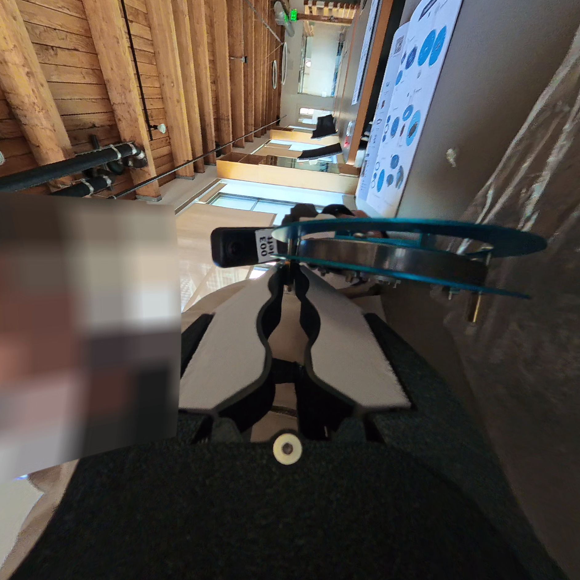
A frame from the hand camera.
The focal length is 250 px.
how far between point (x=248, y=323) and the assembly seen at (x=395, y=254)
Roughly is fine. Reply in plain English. The distance separating point (x=248, y=323) and the assembly seen at (x=395, y=254) is roughly 0.06 metres.
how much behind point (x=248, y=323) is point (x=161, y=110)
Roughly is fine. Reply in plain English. The front-to-back separation from point (x=248, y=323) back to point (x=161, y=110) is 3.89 metres.
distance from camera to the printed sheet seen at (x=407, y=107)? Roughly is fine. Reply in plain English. The camera's distance to the printed sheet seen at (x=407, y=107) comes out to 0.37 metres.
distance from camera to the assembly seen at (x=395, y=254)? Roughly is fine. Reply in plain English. The distance from the camera to the assembly seen at (x=395, y=254) is 0.08 metres.
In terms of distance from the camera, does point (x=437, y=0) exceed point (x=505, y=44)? Yes
